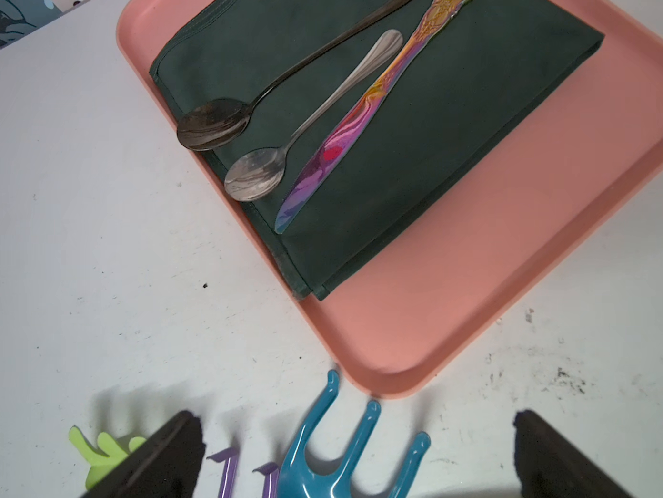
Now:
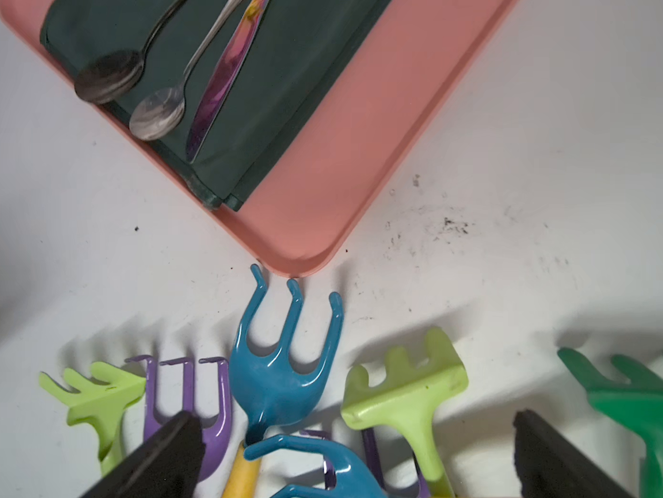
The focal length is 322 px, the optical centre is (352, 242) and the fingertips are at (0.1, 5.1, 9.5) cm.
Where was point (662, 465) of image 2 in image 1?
out of view
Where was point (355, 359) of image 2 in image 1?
out of view
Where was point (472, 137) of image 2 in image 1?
[604, 283]
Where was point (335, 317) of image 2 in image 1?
[411, 453]
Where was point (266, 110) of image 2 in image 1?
[378, 204]
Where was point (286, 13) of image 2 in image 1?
[410, 103]
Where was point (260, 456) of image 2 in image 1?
out of view
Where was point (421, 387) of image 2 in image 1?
out of view
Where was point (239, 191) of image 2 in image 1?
[330, 282]
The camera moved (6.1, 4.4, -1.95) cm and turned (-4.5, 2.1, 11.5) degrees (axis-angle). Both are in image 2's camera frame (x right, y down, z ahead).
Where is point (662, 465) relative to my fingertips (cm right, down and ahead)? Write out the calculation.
Match in image 1: out of view, so can't triangulate
Depth: about 15.4 cm
Right of the camera: about 14.9 cm
Down from the camera: about 10.0 cm
Offset = (right, down, depth) - fingertips = (14.9, 10.0, 15.4) - (0.1, 5.1, 9.5) = (14.8, 4.9, 5.9) cm
If I closed now, would that point be between the fingertips? no
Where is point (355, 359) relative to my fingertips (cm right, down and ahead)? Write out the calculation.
Match in image 1: out of view, so can't triangulate
Depth: about 21.9 cm
Right of the camera: about 0.2 cm
Down from the camera: about 7.4 cm
Offset = (right, down, depth) - fingertips = (0.2, 7.4, 21.9) - (0.1, 5.1, 9.5) = (0.1, 2.3, 12.4) cm
If I closed now, would that point be between the fingertips? no
